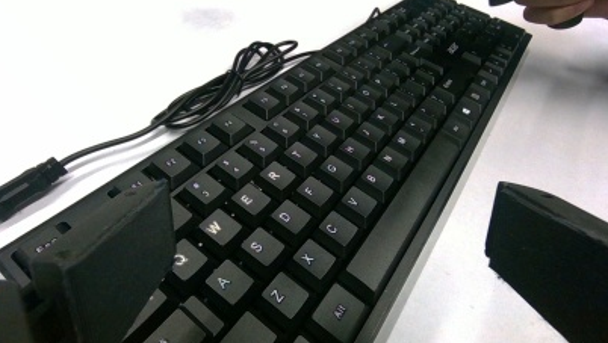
Tell me how far into the scene point (294,301) sits, measured from the camera. Use centimeters. Tell me briefly.
Answer:
12.2 centimetres.
depth check: point (505,218) vs the keyboard at pixel (321,163), which is farther
Tell me briefly.
Answer:
The keyboard at pixel (321,163), I'd say.
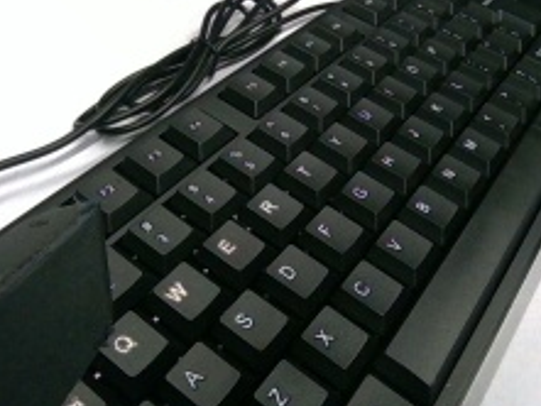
Tell me how far into the scene point (493,363) sits, measured from the camera. Use centimeters. Tell me briefly.
Answer:
15.5 centimetres.
depth check: point (490,81) vs point (304,133), which is farther
Tell me briefly.
Answer:
Point (490,81), I'd say.
